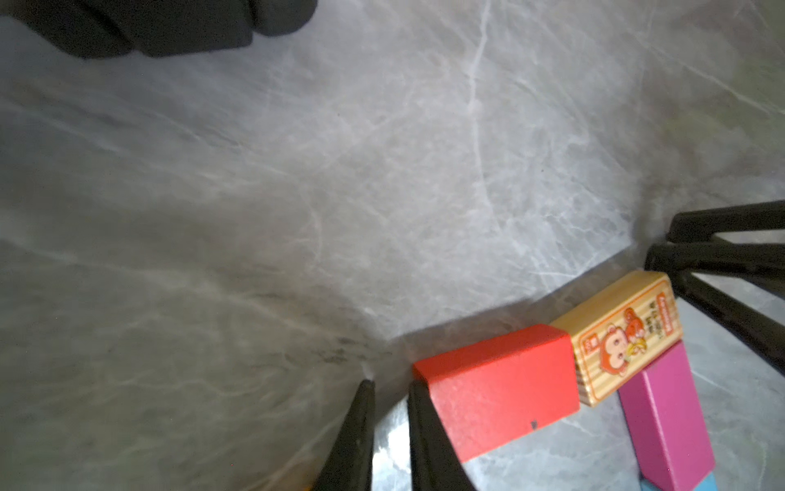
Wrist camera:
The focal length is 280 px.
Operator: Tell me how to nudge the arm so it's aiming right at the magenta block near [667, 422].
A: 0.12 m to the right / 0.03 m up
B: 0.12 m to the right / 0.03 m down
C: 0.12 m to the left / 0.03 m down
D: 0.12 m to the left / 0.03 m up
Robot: B
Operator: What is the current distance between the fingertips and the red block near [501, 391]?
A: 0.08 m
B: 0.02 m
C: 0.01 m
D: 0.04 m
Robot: D
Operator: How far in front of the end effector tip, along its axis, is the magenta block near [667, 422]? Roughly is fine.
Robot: 0.01 m
